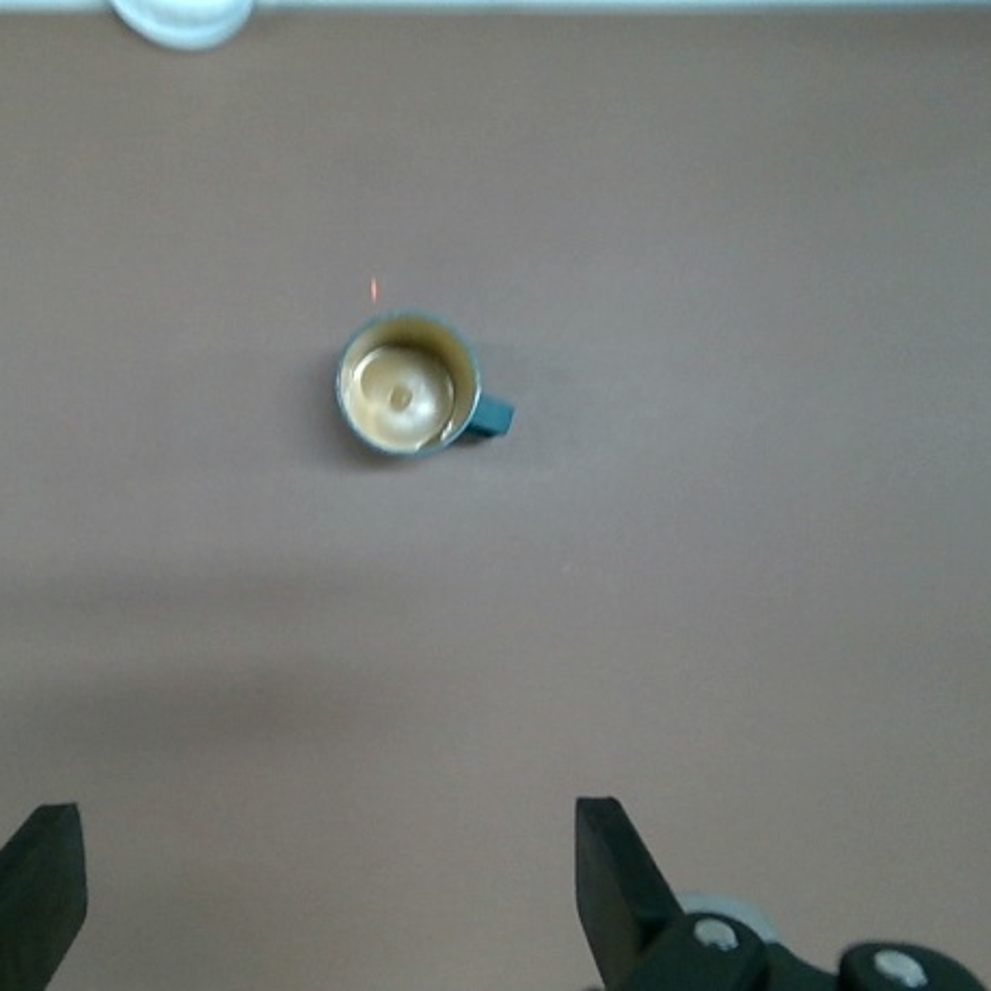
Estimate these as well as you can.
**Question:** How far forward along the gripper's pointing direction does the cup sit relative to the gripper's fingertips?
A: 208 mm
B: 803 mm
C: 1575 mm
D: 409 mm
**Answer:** D

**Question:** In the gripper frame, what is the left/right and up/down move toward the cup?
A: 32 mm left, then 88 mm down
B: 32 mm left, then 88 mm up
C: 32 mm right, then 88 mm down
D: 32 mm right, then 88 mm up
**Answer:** D

